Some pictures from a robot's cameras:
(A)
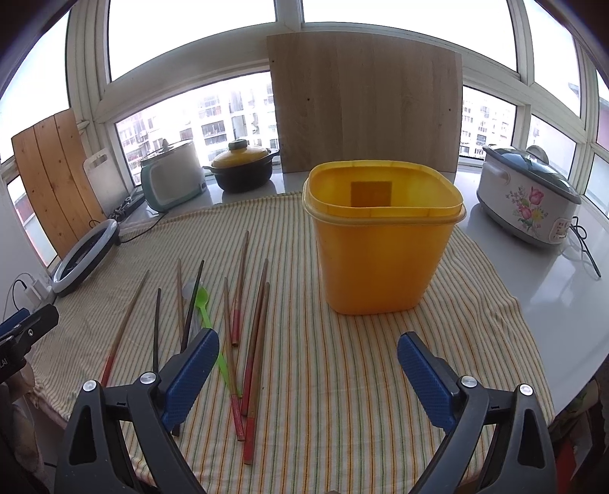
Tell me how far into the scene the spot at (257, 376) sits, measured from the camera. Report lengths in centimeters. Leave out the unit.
21.0

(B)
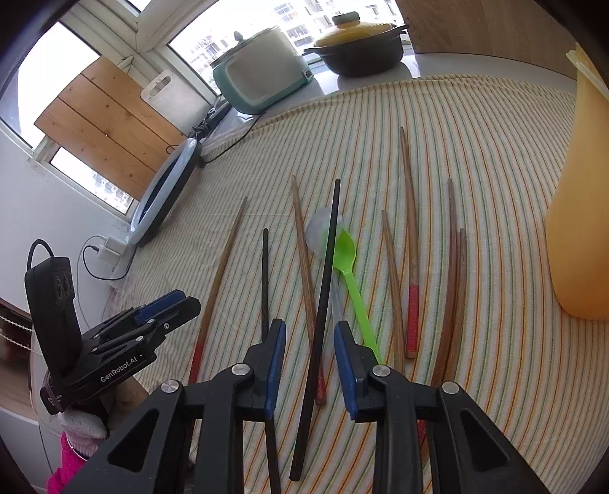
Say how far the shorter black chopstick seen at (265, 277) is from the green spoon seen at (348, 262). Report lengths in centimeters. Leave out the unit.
7.6

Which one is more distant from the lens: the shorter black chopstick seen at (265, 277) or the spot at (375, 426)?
shorter black chopstick seen at (265, 277)

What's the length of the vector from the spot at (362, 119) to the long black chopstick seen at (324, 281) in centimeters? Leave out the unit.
20.7

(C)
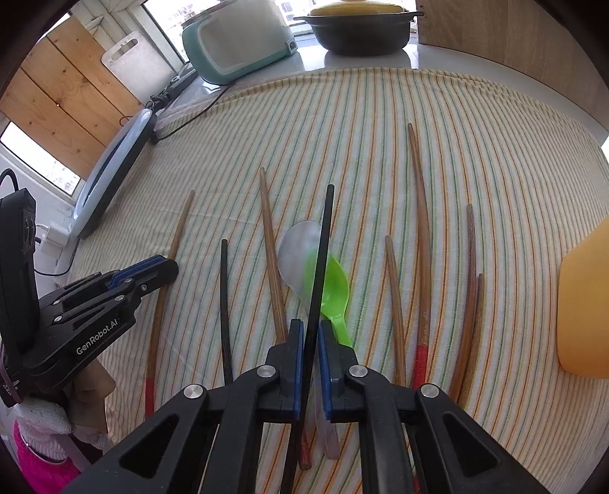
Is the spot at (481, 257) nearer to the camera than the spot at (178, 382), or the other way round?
spot at (481, 257)

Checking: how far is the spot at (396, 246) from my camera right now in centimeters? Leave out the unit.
13.5

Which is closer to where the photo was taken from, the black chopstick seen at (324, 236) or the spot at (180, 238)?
black chopstick seen at (324, 236)

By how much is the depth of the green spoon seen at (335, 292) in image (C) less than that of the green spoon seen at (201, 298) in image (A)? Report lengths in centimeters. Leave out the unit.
15.9

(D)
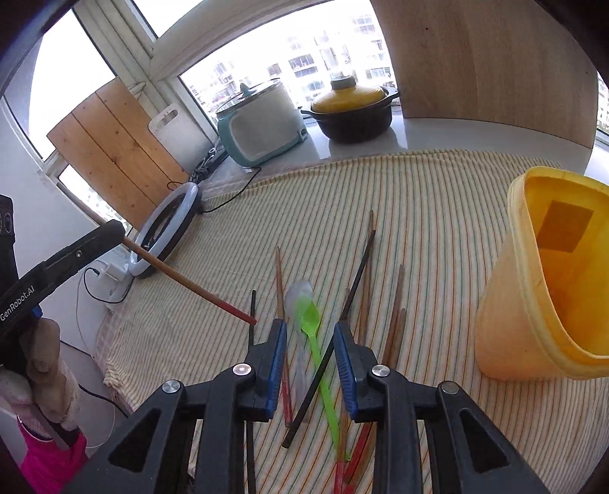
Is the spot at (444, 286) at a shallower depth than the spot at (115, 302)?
yes

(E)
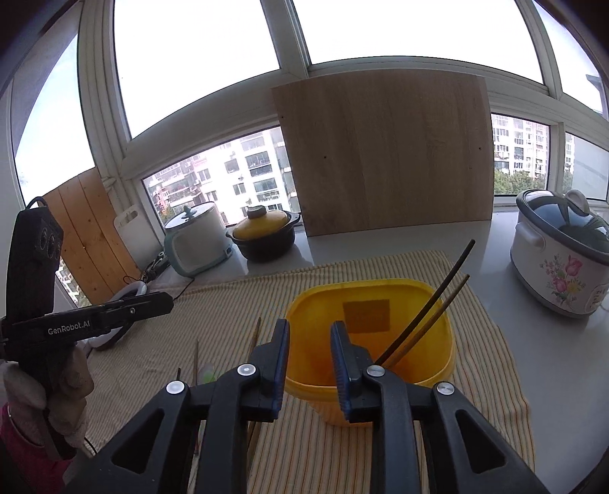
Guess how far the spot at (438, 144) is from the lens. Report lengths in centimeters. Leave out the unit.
44.5

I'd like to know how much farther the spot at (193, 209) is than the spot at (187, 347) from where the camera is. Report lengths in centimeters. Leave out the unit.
24.9

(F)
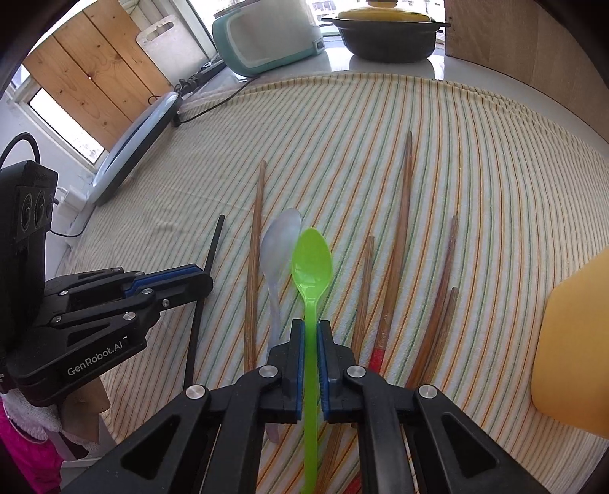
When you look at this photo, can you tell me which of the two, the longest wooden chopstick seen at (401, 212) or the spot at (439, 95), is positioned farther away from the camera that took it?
spot at (439, 95)

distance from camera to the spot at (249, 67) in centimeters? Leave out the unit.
27.1

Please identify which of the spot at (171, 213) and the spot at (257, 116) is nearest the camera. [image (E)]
spot at (257, 116)

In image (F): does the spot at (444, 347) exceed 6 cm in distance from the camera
yes

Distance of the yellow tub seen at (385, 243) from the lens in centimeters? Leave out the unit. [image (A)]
17.5

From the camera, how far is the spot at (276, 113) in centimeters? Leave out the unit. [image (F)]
22.1

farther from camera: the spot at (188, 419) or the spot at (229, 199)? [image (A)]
spot at (229, 199)

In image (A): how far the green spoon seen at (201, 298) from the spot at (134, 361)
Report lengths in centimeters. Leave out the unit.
13.2

